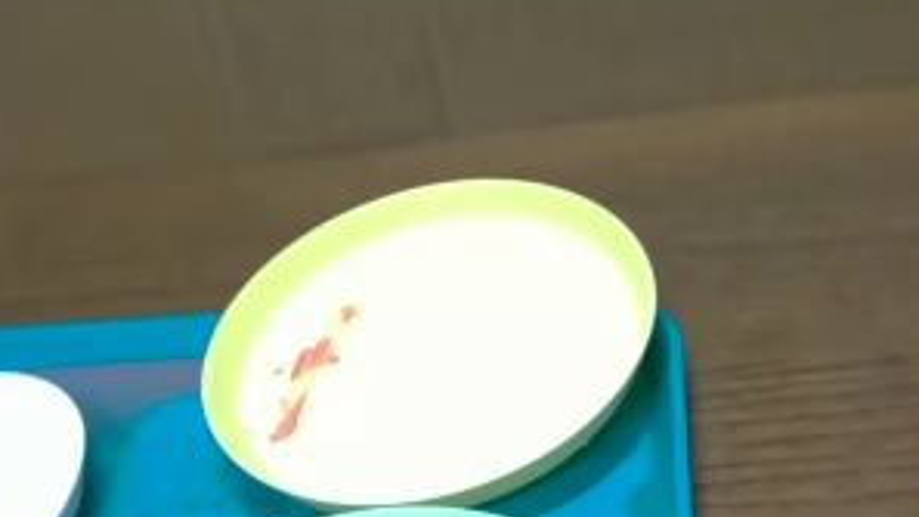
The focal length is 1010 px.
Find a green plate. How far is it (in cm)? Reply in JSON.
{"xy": [437, 335], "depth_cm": 42.6}
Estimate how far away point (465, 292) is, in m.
0.444
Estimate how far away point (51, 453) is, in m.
0.396
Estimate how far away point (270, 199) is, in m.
0.624
